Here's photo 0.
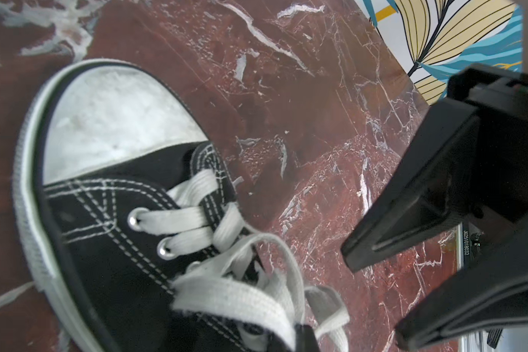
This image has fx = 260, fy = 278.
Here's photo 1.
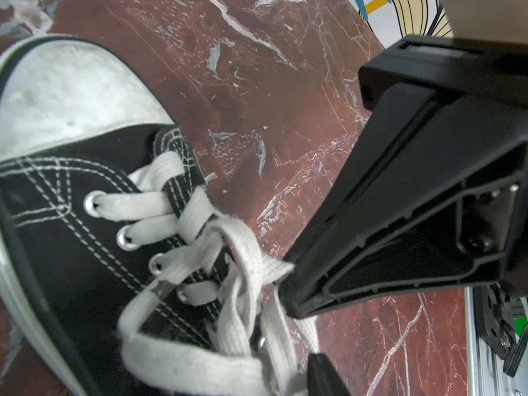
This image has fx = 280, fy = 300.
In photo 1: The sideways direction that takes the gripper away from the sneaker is right.
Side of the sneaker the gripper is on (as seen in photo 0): right
